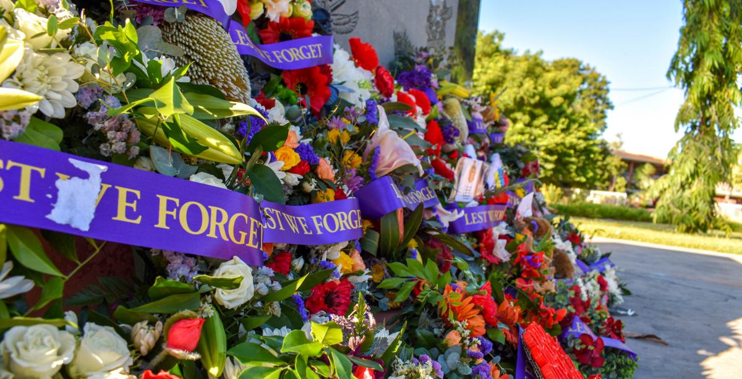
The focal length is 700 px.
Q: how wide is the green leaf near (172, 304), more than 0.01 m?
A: yes
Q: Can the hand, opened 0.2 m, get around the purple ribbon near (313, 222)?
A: yes
